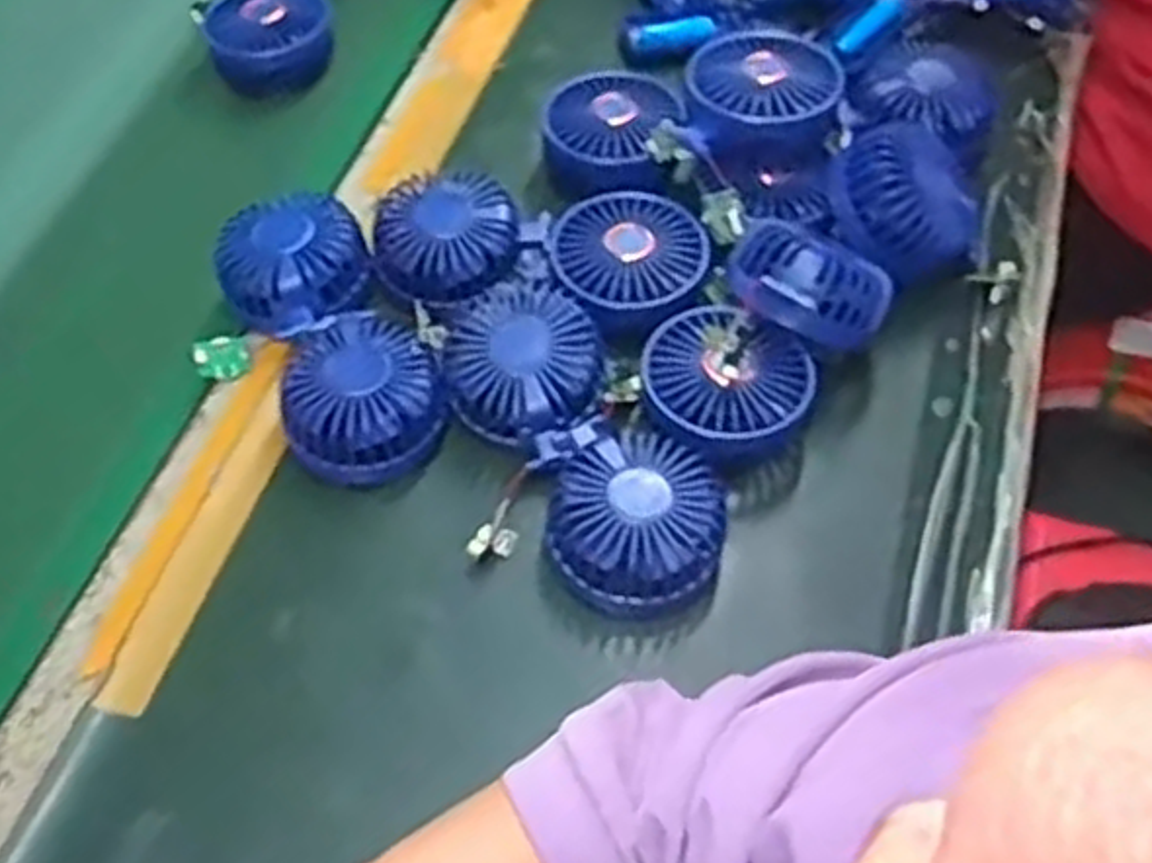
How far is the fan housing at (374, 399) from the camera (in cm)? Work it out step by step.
Edges: (364, 310), (364, 489)
True size ≈ 9.7 cm
Size in the image = 489 - 310 = 179 px
Focal length ≈ 1210 px
Distance from the camera = focal length * true size / size in the image = 1210 * 9.7 / 179 = 65.6 cm
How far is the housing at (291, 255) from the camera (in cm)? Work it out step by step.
Edges: (213, 264), (372, 264)
True size ≈ 9.2 cm
Size in the image = 372 - 213 = 159 px
Distance from the camera = focal length * true size / size in the image = 1210 * 9.2 / 159 = 70.0 cm
